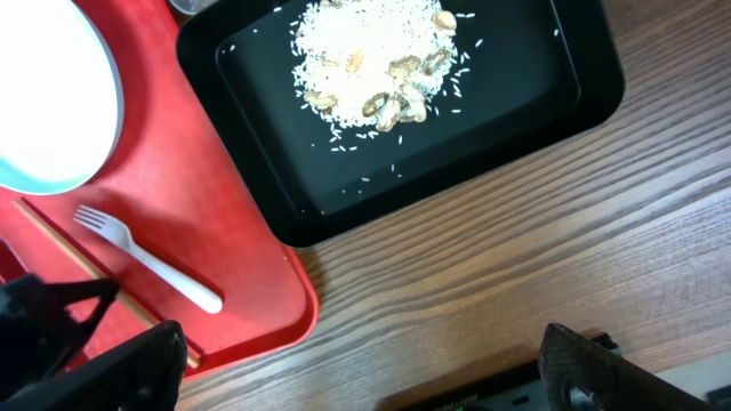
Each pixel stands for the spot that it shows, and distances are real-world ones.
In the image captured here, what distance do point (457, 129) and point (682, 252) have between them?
215mm

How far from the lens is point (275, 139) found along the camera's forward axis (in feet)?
1.02

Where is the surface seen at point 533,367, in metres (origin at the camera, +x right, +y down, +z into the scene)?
(0.161, 0.152, 0.345)

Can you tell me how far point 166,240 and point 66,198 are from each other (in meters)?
0.10

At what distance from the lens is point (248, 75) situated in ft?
0.98

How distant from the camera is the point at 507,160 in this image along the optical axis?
271 mm

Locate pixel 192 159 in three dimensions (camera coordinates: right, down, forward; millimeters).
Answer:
(-149, -40, 326)

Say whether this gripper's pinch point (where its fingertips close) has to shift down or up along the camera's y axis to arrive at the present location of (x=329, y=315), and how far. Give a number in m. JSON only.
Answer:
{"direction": "down", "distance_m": 0.072}

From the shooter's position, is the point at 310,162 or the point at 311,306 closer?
the point at 310,162

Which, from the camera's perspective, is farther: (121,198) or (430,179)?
(121,198)

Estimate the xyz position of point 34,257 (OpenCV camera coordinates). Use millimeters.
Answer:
(-335, 54, 375)

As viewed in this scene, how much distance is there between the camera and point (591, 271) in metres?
0.32

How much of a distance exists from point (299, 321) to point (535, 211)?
235 mm

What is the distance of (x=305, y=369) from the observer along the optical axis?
378mm

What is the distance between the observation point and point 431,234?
32.3cm

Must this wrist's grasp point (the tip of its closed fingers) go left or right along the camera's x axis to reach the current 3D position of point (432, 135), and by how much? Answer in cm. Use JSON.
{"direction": "right", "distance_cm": 5.6}

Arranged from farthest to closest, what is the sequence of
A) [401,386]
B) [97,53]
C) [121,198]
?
[401,386], [121,198], [97,53]

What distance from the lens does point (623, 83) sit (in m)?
0.24

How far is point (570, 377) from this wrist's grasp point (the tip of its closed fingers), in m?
0.05

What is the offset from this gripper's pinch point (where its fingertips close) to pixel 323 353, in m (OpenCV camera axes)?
(-0.038, 0.114, 0.275)

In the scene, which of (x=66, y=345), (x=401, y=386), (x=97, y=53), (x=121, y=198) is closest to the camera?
(x=66, y=345)

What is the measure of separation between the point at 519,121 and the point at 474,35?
0.07 metres

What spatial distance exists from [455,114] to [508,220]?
101 mm

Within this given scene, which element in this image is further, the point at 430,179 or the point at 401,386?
the point at 401,386

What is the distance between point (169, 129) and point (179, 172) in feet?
0.13

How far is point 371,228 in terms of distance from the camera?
1.074 feet

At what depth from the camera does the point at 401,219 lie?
0.32 m
